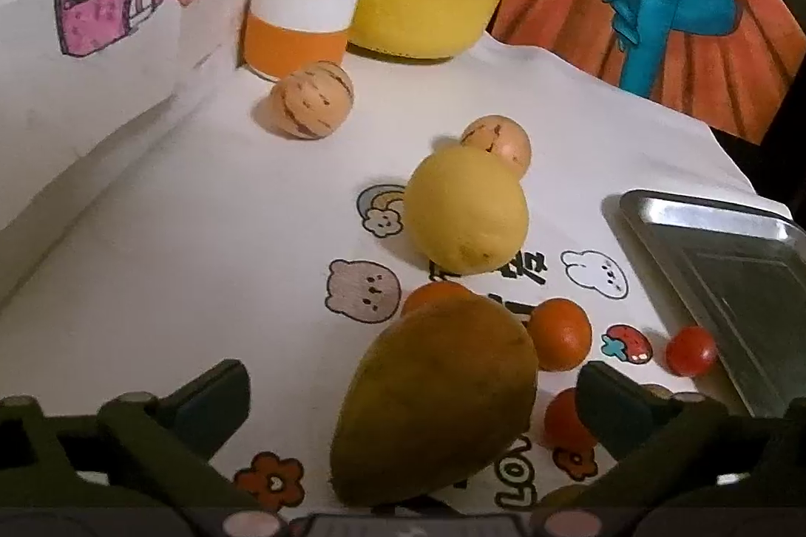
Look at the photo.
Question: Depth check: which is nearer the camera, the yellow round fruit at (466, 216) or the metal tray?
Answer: The yellow round fruit.

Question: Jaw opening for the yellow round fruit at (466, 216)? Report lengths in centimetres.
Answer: About 6 cm.

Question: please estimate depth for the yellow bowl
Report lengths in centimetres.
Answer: About 42 cm.

